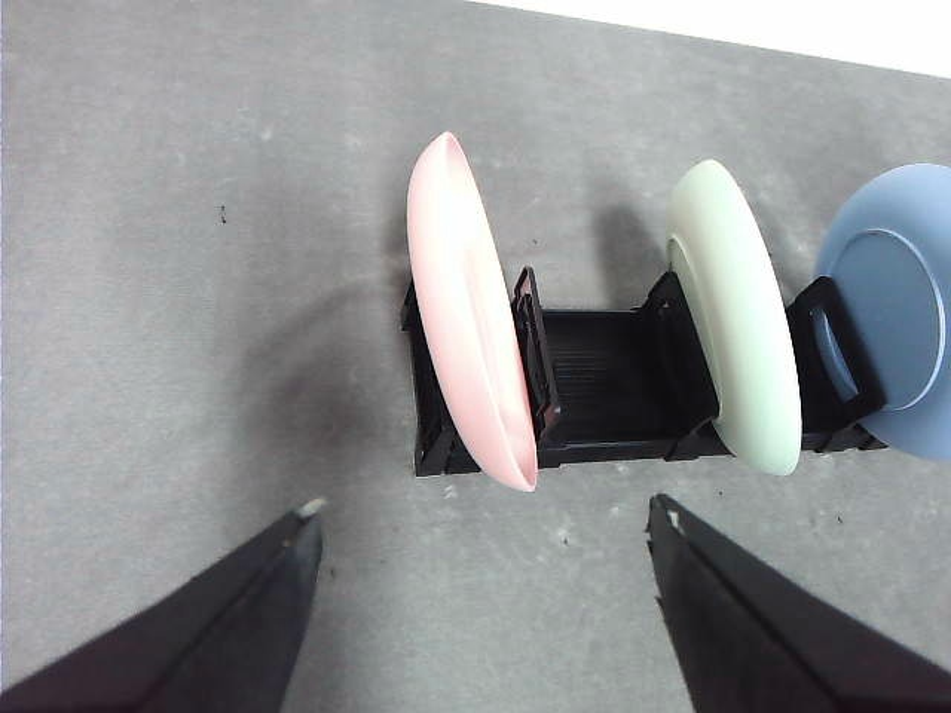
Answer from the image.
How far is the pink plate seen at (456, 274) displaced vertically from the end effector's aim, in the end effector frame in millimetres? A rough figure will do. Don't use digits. Four millimetres up.
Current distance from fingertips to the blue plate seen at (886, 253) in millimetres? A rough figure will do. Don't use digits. Four hundred twenty-two millimetres.
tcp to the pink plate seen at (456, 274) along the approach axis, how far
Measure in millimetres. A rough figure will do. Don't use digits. One hundred seventy-seven millimetres.
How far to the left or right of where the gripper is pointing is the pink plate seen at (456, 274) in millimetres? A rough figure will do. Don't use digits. Fourteen millimetres to the left.
